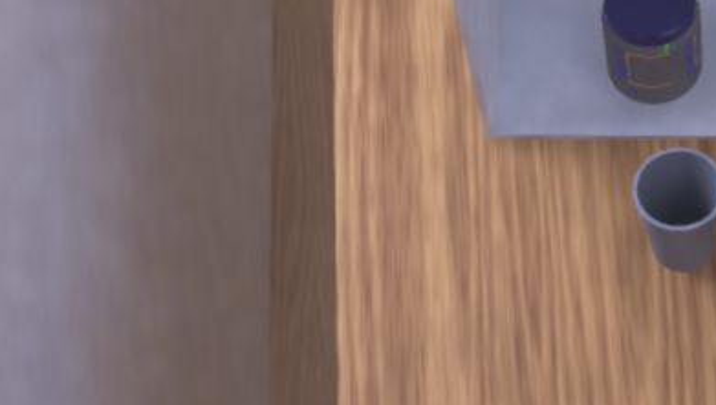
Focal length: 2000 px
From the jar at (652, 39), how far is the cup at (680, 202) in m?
0.13 m.

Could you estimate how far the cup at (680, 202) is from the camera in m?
1.49 m.

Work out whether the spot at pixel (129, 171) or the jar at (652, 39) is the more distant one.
The spot at pixel (129, 171).

